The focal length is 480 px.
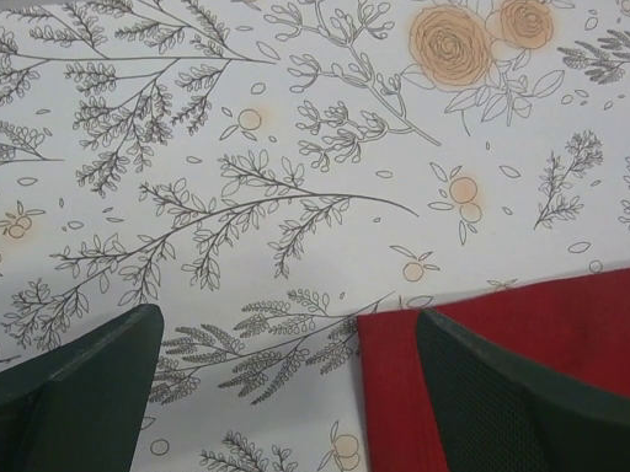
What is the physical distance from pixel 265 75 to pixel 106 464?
153 millimetres

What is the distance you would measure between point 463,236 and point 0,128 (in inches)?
7.31

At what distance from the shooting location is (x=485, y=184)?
21.2 cm

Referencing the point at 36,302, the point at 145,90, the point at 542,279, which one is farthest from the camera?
the point at 542,279

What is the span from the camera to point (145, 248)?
6.98 inches

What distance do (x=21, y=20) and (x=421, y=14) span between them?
164mm

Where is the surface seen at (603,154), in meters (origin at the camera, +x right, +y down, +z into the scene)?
(0.132, -0.037, 0.228)

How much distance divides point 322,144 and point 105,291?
0.335 ft

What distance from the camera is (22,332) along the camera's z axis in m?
0.16

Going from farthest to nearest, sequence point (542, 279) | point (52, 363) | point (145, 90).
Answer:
point (542, 279), point (145, 90), point (52, 363)

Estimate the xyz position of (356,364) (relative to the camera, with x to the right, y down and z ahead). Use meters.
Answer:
(0.016, 0.050, 0.187)

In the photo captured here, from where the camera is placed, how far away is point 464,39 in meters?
0.22

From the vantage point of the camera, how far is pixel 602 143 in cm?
22.9

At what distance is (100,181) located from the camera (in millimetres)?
178

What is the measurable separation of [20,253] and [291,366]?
0.11 meters

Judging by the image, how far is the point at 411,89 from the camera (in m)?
0.21

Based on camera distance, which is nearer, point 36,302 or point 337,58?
point 36,302

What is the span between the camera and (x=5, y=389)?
0.08 m

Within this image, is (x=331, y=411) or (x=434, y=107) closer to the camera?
(x=331, y=411)

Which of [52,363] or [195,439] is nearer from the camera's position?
[52,363]

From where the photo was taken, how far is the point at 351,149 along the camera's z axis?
201mm

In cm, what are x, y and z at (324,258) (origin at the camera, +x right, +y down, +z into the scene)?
(0.3, 0.9, 19.1)
